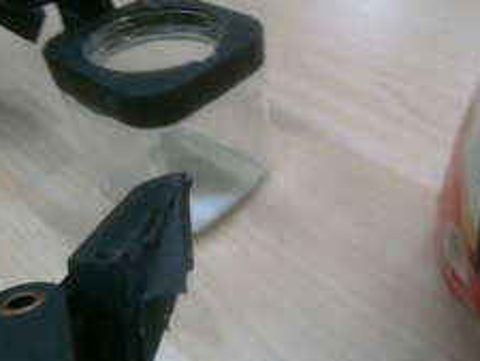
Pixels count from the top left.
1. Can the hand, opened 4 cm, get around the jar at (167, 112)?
No
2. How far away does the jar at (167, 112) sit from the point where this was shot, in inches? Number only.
6.5
